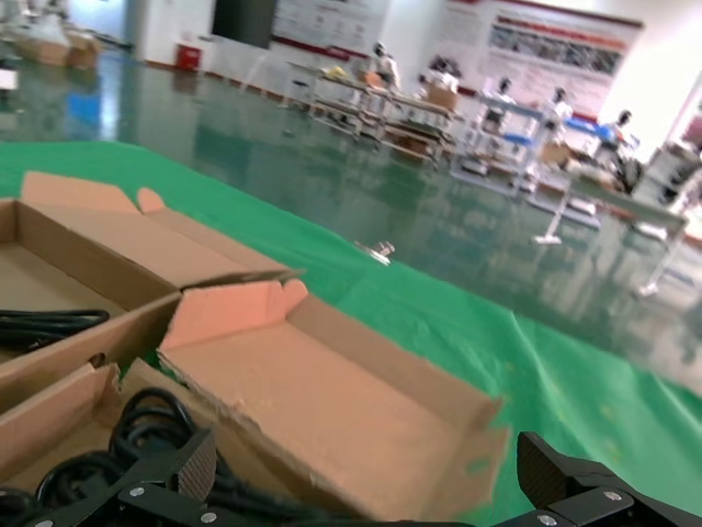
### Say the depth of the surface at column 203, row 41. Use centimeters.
The depth is 597.8 cm.

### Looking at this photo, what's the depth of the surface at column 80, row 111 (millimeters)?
3692 mm or so.

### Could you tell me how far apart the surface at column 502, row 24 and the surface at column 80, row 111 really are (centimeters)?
Estimated: 408.4 cm.

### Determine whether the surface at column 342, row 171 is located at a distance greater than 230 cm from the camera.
Yes.

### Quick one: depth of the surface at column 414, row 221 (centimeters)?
Depth: 311.0 cm.

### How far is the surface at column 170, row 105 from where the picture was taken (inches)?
Estimated at 174.4 in.

